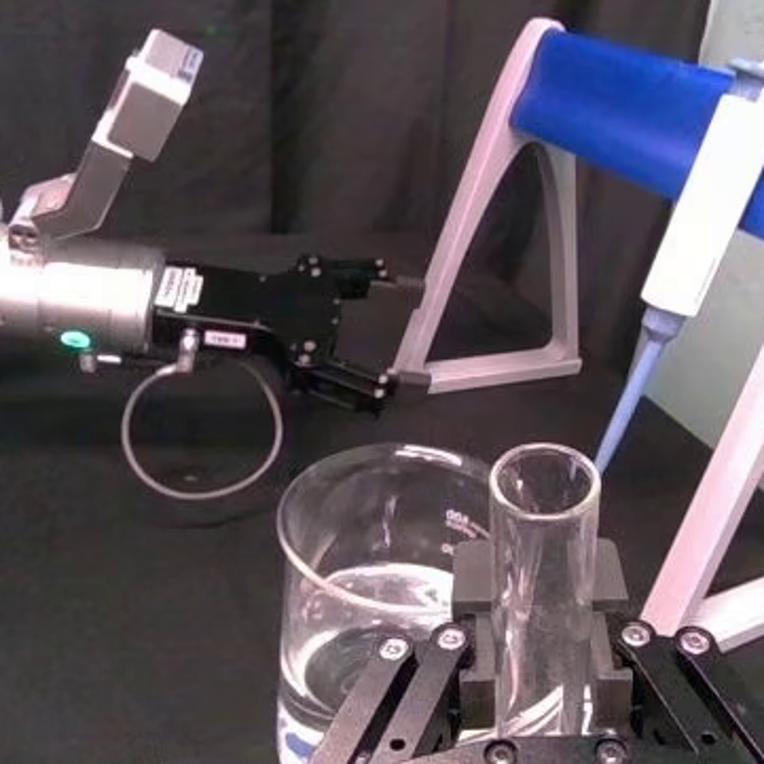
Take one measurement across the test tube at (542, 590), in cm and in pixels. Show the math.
Physical span ≈ 1.5 cm
Edge pixels: (496, 590), (591, 590)
Apparent span = 591 − 496 = 95 px
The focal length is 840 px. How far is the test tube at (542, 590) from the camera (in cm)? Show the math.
Depth = focal length × physical span ÷ apparent span = 840 × 1.5 ÷ 95 = 13.3 cm
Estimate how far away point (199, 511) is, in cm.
47.2
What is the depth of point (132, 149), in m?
0.363
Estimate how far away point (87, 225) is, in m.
0.399
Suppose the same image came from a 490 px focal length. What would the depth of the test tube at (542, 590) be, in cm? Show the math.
Depth = focal length × physical span ÷ apparent span = 490 × 1.5 ÷ 95 = 7.7 cm
